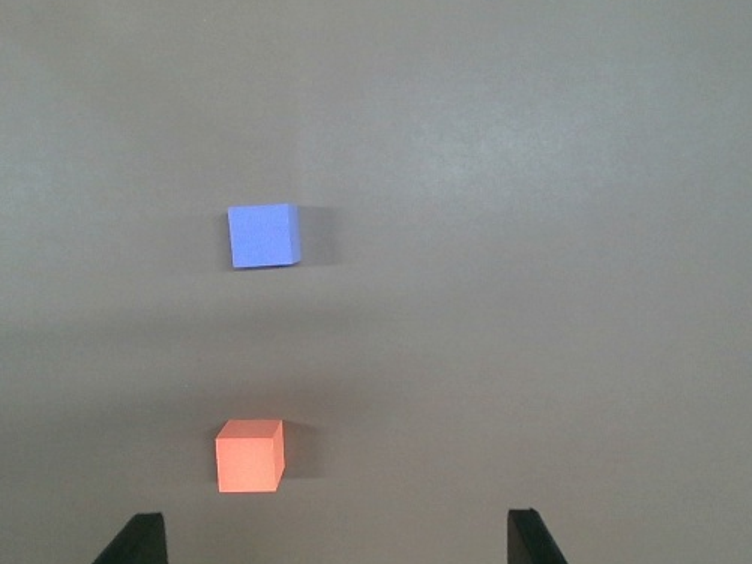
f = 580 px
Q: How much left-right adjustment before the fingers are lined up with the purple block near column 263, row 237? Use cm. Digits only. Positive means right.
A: -9.6
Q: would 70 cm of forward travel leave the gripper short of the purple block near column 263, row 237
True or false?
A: false
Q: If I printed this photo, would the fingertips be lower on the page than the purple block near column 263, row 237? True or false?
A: true
